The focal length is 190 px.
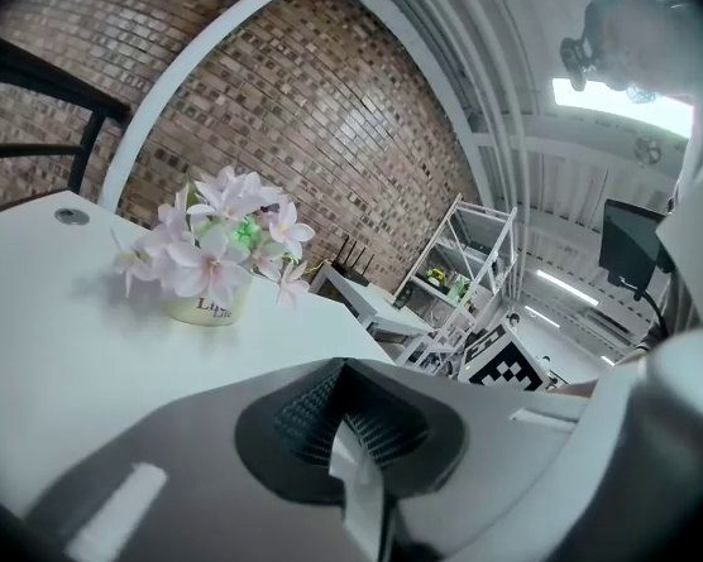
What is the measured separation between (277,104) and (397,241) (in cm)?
127.0

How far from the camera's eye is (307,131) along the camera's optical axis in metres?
0.812

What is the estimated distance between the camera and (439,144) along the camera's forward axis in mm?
1281

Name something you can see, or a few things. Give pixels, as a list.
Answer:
- flowers [220,226]

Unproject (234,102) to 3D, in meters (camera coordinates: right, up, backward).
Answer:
(-0.530, 0.812, -0.567)

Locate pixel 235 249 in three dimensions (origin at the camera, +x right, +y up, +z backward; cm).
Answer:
(-10.3, 2.7, -15.1)

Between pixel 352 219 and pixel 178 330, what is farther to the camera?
pixel 352 219

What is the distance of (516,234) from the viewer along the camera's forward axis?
235.5 centimetres

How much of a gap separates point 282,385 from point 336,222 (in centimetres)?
118.0

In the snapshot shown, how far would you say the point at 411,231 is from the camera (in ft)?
5.182

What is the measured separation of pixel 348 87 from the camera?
30.26 inches

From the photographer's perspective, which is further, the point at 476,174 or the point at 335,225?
the point at 476,174

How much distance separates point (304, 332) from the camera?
1.150ft

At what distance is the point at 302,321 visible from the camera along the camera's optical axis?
387 mm

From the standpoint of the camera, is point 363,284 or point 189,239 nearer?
point 189,239

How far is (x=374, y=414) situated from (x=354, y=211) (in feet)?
4.070

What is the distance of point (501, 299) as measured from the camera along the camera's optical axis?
467.7cm

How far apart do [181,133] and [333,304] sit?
100.3 centimetres
